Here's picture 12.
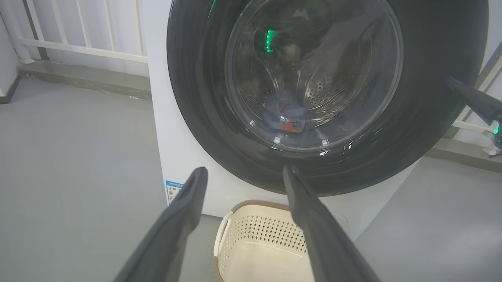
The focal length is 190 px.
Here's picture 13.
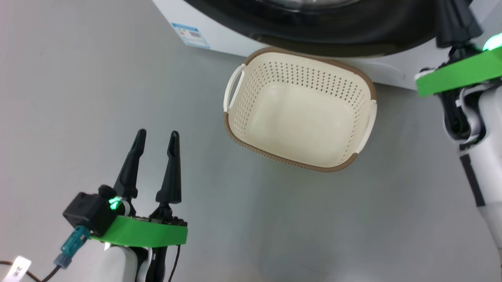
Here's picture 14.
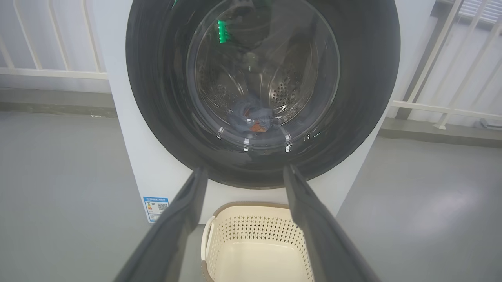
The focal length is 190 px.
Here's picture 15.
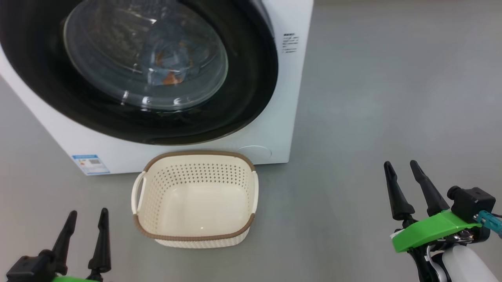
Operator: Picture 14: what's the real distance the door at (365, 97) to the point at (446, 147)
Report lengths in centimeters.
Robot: Around 163.4 centimetres.
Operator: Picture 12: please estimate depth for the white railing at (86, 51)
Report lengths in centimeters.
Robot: It's about 119.4 centimetres away.
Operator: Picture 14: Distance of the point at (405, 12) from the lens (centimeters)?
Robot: It's roughly 32.5 centimetres from the lens.
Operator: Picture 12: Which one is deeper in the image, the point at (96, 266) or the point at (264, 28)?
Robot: The point at (96, 266).
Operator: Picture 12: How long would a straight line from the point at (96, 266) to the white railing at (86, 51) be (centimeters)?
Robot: Close to 141.1 centimetres.
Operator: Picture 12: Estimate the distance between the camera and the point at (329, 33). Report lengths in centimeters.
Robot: 30.2 centimetres.
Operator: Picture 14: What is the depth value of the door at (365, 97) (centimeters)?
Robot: Estimated at 36.7 centimetres.
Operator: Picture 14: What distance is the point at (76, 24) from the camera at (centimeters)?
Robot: Looks like 96.9 centimetres.
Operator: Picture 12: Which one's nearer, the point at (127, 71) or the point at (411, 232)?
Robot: Looks like the point at (411, 232).
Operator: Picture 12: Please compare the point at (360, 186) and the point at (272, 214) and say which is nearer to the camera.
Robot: Pretty sure it's the point at (360, 186).
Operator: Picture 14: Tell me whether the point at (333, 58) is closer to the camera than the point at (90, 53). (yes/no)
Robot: Yes.
